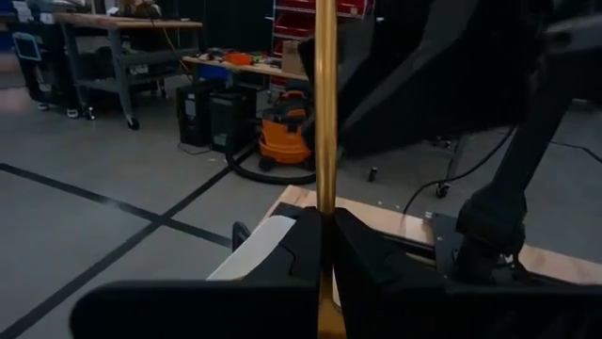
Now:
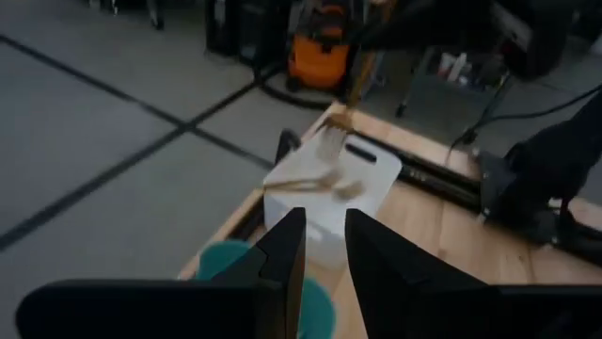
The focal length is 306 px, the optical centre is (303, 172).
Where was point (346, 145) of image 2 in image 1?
hidden
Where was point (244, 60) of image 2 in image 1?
[217, 148]
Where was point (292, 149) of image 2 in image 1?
[244, 239]
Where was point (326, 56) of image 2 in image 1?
[293, 135]
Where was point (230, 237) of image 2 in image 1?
out of view
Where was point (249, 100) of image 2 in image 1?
[223, 185]
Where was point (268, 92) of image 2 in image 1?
[242, 175]
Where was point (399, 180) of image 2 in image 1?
hidden
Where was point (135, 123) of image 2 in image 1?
[108, 224]
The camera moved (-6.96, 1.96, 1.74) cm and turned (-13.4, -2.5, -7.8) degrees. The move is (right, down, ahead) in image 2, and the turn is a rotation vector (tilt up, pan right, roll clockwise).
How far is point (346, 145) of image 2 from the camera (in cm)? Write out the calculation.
Match in image 1: hidden, so can't triangulate
Depth by eye ≈ 50.5 cm
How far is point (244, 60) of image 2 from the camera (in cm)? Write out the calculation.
Match in image 1: (217, 148)
Lens distortion: small
With the camera's turn undone = (217, 148) rotated by (13.4, 2.5, 7.8) degrees = (236, 63)
Disparity in x = 236 - 244 = -8 px, too small to triangulate
Depth by eye ≈ 281.6 cm
